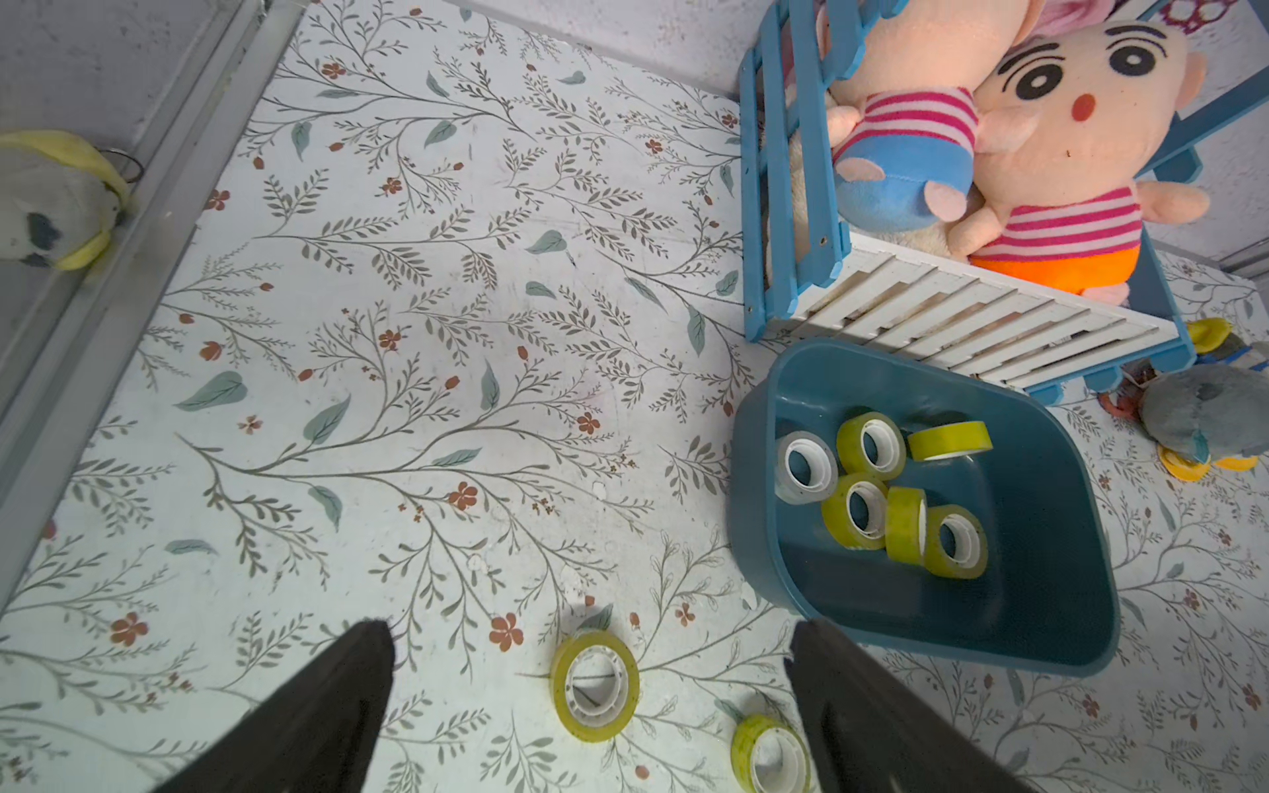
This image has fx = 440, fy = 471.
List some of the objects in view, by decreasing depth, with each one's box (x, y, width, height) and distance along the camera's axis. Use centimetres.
- yellow tape roll: [836, 412, 70, 69]; 33.5 cm
- yellow tape roll: [907, 421, 86, 40]; 32.0 cm
- yellow tape roll: [925, 505, 63, 75]; 31.7 cm
- teal plastic bin: [728, 340, 392, 336]; 31.6 cm
- plush doll: [948, 21, 261, 283]; 31.0 cm
- white tape roll: [775, 431, 63, 73]; 31.0 cm
- yellow tape roll: [820, 474, 68, 76]; 30.8 cm
- plush doll: [829, 0, 215, 233]; 29.4 cm
- yellow tape roll: [886, 486, 41, 80]; 29.3 cm
- yellow tape roll: [731, 715, 80, 78]; 25.8 cm
- yellow tape roll: [551, 630, 88, 113]; 25.2 cm

